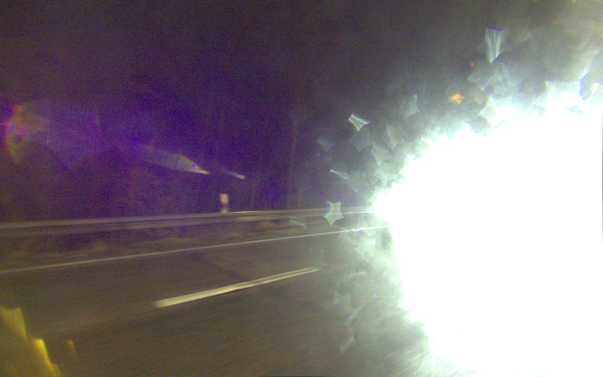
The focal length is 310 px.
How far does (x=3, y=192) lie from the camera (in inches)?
366

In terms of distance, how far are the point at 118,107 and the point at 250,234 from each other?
13064 millimetres

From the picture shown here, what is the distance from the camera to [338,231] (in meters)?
11.2

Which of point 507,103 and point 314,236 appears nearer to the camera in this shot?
point 314,236

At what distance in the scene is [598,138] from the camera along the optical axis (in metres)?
46.7

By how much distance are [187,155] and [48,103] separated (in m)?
7.44

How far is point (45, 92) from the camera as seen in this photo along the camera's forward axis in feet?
33.0

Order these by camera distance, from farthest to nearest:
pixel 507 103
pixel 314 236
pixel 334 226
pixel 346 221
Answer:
1. pixel 507 103
2. pixel 346 221
3. pixel 334 226
4. pixel 314 236

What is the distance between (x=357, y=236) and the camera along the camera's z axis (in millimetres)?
9877

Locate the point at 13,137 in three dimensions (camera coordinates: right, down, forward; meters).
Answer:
(-9.99, -1.60, 10.95)

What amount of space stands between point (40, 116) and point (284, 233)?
393 inches

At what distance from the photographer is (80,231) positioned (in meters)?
6.67

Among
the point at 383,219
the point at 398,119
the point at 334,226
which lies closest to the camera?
the point at 334,226

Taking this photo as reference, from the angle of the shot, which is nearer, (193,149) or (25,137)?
(25,137)

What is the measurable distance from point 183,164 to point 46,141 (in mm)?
7210

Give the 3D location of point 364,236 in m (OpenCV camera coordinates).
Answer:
(2.14, 1.58, 9.88)

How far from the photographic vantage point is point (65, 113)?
471 inches

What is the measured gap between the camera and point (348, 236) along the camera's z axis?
9885 millimetres

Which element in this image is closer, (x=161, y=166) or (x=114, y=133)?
(x=161, y=166)

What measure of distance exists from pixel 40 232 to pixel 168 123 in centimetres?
1181

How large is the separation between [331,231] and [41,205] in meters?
9.54

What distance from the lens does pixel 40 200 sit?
9455mm

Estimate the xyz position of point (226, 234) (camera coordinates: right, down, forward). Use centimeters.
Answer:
(-205, 137, 895)
